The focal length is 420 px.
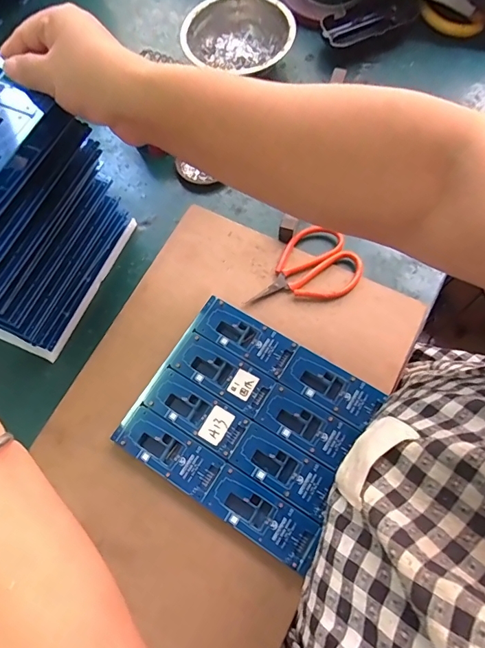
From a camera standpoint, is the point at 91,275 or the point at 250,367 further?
the point at 91,275

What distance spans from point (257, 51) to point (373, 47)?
0.433ft

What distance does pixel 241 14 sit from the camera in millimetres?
515

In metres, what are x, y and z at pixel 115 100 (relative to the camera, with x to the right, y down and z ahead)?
(-0.083, -0.143, 0.274)

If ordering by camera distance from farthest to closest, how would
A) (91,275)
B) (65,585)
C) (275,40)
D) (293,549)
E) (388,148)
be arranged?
(275,40), (91,275), (293,549), (388,148), (65,585)

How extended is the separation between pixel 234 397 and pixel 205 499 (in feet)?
0.29

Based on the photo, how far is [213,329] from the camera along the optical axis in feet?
1.28

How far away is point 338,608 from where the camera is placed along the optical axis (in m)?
0.21

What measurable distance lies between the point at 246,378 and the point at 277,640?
20.3 cm

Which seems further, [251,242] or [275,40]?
[275,40]

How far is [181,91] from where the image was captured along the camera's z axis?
261 millimetres

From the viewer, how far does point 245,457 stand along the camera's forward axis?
1.135 ft

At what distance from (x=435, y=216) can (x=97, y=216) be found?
293mm

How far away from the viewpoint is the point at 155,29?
54.6 cm

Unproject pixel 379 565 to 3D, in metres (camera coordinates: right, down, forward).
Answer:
(0.070, 0.124, 0.209)

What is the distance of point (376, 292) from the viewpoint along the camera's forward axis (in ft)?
1.35

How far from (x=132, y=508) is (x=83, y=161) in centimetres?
30.1

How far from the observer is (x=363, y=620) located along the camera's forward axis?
199mm

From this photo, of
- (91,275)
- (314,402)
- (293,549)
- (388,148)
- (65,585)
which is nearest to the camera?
(65,585)

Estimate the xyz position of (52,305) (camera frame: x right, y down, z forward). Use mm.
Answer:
(-175, -17, 377)

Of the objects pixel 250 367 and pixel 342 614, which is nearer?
pixel 342 614

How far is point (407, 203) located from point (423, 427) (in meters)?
0.13

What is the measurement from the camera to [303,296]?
408 mm
